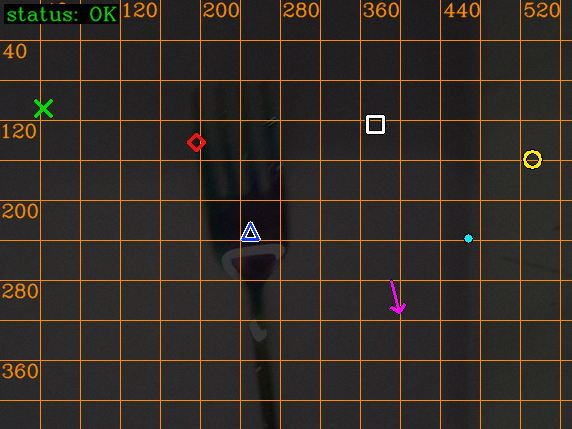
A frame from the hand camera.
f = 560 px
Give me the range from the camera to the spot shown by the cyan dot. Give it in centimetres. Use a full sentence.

The spot shown by the cyan dot has a depth from the camera of 17.9cm.

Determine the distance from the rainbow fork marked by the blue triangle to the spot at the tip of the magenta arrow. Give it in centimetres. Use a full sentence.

distance from the rainbow fork marked by the blue triangle to the spot at the tip of the magenta arrow is roughly 5.6cm

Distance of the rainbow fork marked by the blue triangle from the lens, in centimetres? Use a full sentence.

The scene depth at the rainbow fork marked by the blue triangle is 16.7cm.

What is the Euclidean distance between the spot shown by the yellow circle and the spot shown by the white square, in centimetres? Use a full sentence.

Going straight from the spot shown by the yellow circle to the spot shown by the white square covers 5.2cm.

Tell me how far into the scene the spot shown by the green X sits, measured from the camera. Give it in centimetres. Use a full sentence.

The spot shown by the green X appears at a camera distance of 15.4cm.

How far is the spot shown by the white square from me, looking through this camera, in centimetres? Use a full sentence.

The distance between the lens and the spot shown by the white square is 16.5cm.

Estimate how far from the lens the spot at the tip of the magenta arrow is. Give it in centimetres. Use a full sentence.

In camera coordinates, the spot at the tip of the magenta arrow has a depth of 18.3cm.

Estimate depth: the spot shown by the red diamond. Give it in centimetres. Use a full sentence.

The camera is separated from the spot shown by the red diamond by 16.0cm.

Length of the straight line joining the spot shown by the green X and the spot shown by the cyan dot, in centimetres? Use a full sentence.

The distance separating the spot shown by the green X and the spot shown by the cyan dot is roughly 13.2cm.

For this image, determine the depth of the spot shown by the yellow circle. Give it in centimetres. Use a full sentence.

In this image, the depth of the spot shown by the yellow circle is roughly 17.4cm.

